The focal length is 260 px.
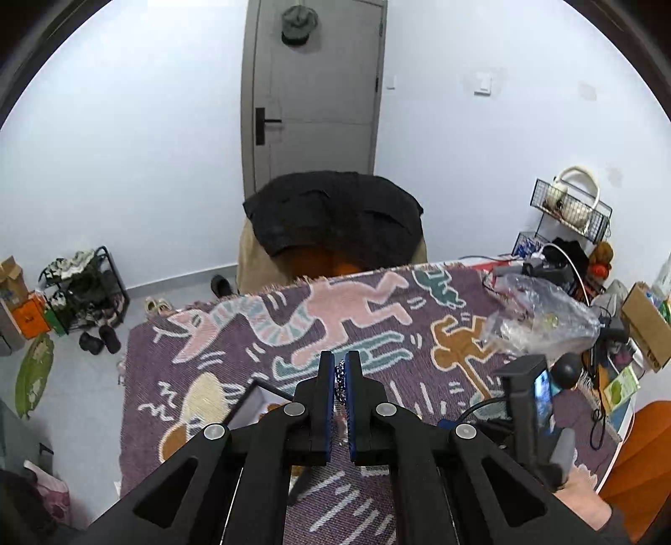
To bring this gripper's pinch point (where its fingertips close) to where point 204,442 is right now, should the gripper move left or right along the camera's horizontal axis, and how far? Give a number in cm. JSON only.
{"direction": "left", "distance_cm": 3.7}

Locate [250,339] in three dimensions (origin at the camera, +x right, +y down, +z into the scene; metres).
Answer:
(-0.144, 0.080, 0.406)

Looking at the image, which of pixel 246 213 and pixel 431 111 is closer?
pixel 246 213

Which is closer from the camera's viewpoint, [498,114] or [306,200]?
[306,200]

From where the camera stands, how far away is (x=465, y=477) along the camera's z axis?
4.7 centimetres

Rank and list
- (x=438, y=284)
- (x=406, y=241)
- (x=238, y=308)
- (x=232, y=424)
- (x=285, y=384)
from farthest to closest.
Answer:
1. (x=406, y=241)
2. (x=438, y=284)
3. (x=238, y=308)
4. (x=285, y=384)
5. (x=232, y=424)

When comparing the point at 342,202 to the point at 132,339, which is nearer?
the point at 132,339

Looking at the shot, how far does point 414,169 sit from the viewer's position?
1291mm

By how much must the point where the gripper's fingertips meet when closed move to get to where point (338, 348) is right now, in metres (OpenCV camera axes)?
(0.001, 0.056, 0.276)

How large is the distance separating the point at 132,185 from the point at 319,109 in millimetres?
1224

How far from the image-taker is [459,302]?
51.6cm

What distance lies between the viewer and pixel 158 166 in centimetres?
109.7

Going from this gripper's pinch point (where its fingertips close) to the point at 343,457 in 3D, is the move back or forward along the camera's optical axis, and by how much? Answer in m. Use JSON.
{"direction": "forward", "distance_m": 0.138}

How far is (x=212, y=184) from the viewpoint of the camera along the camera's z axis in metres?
1.328

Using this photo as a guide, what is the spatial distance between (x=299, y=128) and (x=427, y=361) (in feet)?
4.870

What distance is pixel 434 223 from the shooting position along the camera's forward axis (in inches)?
49.90

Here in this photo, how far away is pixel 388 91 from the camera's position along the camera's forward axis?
125.0 cm

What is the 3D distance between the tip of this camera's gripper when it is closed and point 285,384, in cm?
24.9

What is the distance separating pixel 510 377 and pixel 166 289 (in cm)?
196.4

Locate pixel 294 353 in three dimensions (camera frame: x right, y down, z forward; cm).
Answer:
(-6.8, 9.7, 39.4)

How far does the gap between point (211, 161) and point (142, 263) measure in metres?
0.832

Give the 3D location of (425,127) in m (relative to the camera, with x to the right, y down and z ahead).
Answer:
(0.463, -0.863, 1.104)

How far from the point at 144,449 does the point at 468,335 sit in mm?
562

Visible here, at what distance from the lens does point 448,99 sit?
2.934 feet

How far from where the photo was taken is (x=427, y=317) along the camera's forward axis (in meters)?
0.473

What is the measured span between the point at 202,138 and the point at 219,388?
142.1 centimetres

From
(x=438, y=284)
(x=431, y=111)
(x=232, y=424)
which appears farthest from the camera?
(x=431, y=111)
